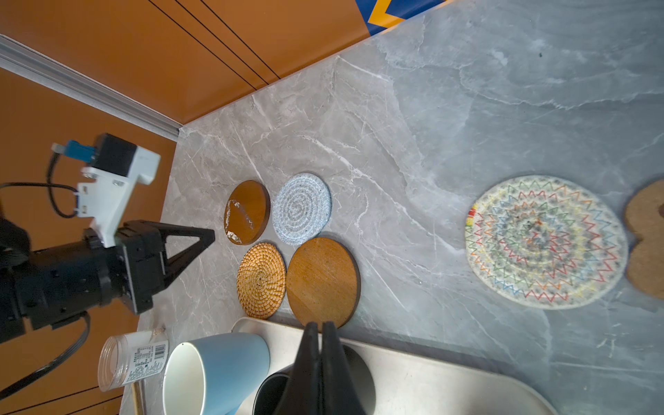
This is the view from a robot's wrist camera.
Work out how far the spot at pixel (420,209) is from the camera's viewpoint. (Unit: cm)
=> 26.2
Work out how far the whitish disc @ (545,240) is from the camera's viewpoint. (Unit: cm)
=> 19.7
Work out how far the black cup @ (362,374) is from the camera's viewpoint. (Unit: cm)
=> 24.0
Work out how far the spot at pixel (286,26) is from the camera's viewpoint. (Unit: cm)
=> 38.1
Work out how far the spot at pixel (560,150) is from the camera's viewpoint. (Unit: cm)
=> 21.0
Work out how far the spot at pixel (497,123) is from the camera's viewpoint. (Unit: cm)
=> 24.1
